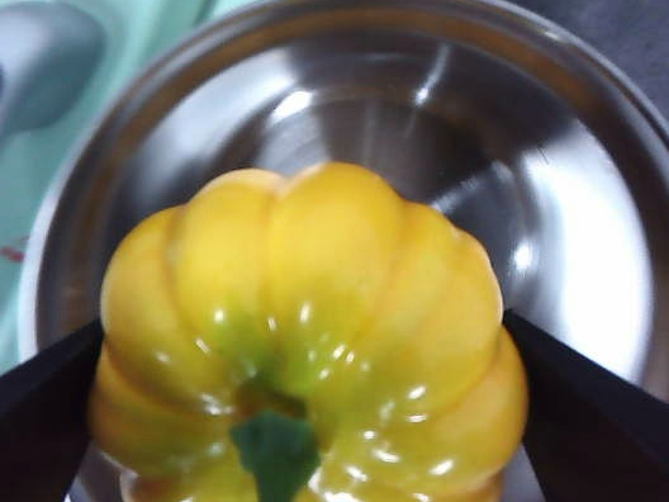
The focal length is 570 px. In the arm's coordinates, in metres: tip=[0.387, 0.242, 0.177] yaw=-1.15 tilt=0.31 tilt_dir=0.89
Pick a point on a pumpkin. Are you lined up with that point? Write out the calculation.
Pumpkin: pixel (307, 313)
Where the gripper would land: (308, 334)
Gap right in the picture ≈ 0.003 m
Gap up in the picture ≈ 0.015 m
Picture right, in the arm's axes = (cos(yaw), sin(yaw)) = (cos(-1.15), sin(-1.15)) = (0.408, -0.913)
Picture up, in the arm's axes = (-sin(yaw), cos(yaw)) = (0.913, 0.408)
Move = gap right · picture right + gap up · picture up = 0.003 · (0.408, -0.913) + 0.015 · (0.913, 0.408) = (0.015, 0.003) m
Target = tip + move = (0.387, 0.242) + (0.015, 0.003) = (0.402, 0.245) m
Distance to move = √(0.015² + 0.003²) = 0.015 m
Lined up (within 0.02 m)? 0.015 < 0.02, so yes
